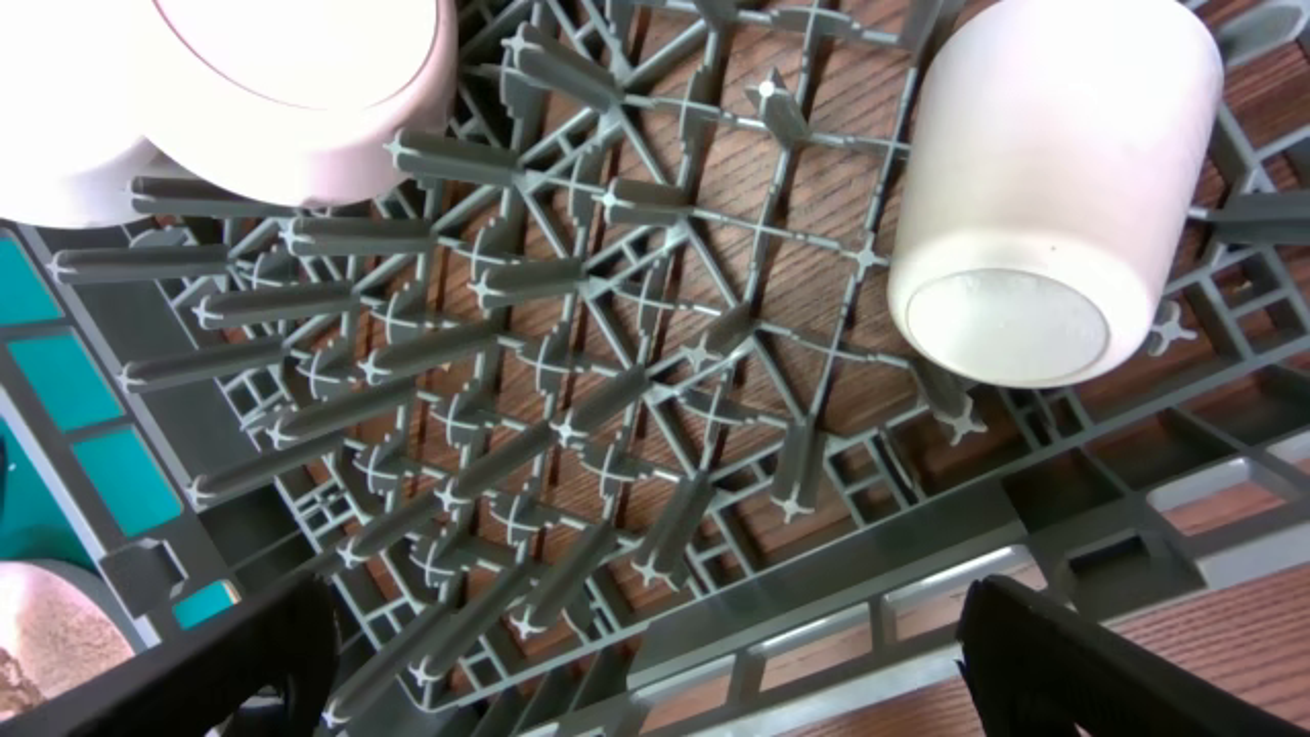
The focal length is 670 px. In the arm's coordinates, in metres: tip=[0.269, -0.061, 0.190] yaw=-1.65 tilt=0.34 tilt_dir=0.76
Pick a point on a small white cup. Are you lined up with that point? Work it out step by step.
Small white cup: at (1044, 185)
Where the gripper would land: (768, 361)
Error right in the picture: about 0.066 m
Error up in the picture: about 0.063 m
Picture right, in the arm's axes = (cos(yaw), sin(yaw)) = (cos(-1.65), sin(-1.65)) = (-0.079, -0.997)
Picture up, in the arm's axes = (-sin(yaw), cos(yaw)) = (0.997, -0.079)
Move = error right * picture right + error up * picture up = 0.066 * (-0.079, -0.997) + 0.063 * (0.997, -0.079) = (0.058, -0.071) m
New position = tip + move = (0.269, -0.061) + (0.058, -0.071) = (0.327, -0.132) m
Distance to move = sqrt(0.058^2 + (-0.071)^2) = 0.092 m
Lined up (within 0.02 m)? 0.092 >= 0.02, so no
